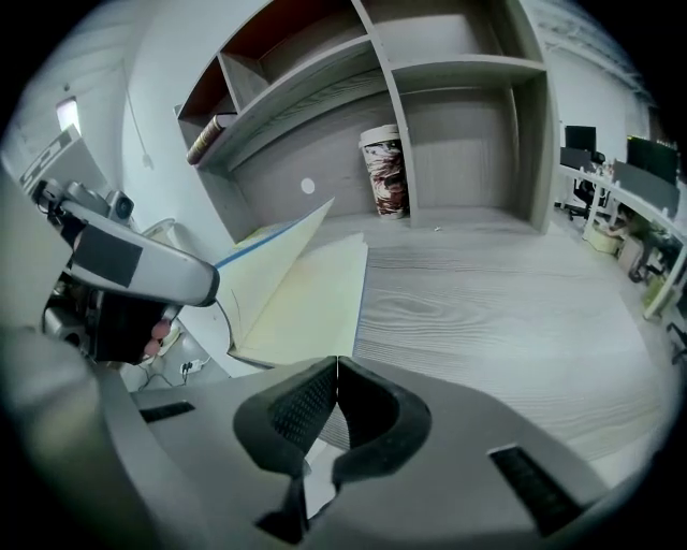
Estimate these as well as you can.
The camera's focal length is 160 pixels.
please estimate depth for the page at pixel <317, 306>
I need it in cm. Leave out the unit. 19
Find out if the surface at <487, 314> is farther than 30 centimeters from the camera No.
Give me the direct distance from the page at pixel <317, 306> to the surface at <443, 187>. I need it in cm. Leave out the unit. 39
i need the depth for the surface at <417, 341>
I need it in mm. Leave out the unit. 125
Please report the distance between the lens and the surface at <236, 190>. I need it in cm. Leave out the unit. 52
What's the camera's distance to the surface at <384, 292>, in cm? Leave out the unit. 18
